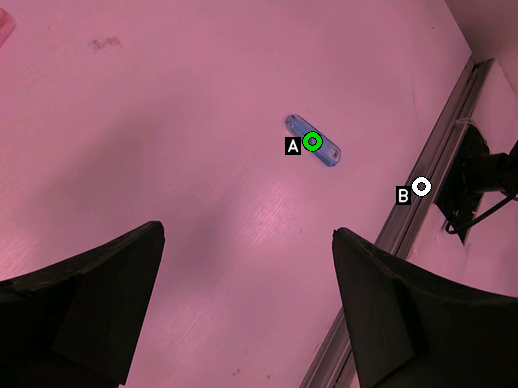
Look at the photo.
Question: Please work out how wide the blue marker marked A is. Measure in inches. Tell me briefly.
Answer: I'd say 1.0 inches.

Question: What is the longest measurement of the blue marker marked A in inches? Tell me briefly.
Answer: close to 3.4 inches

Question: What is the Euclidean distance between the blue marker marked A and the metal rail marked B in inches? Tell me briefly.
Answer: Close to 9.7 inches.

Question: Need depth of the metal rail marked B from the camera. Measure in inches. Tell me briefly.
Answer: The depth is 20.2 inches.

